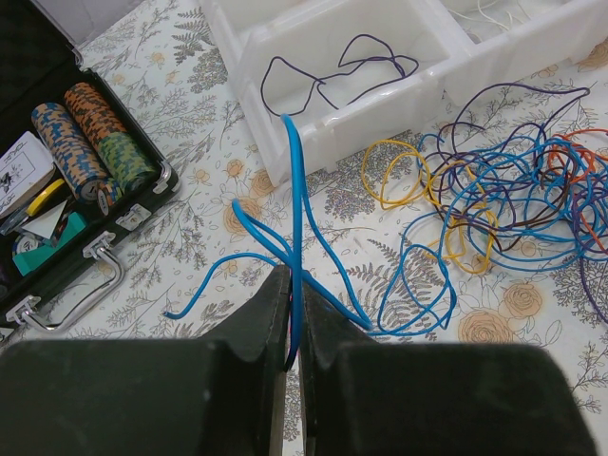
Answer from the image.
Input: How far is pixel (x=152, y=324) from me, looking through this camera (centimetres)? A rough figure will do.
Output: approximately 35 cm
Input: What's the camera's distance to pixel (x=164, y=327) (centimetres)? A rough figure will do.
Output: approximately 35 cm
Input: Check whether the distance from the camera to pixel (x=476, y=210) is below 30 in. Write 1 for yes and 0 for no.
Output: 1
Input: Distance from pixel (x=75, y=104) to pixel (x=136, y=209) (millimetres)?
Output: approximately 156 mm
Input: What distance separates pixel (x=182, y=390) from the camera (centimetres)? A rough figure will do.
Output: approximately 3 cm
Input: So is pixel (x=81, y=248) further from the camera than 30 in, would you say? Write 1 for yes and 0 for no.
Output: 0
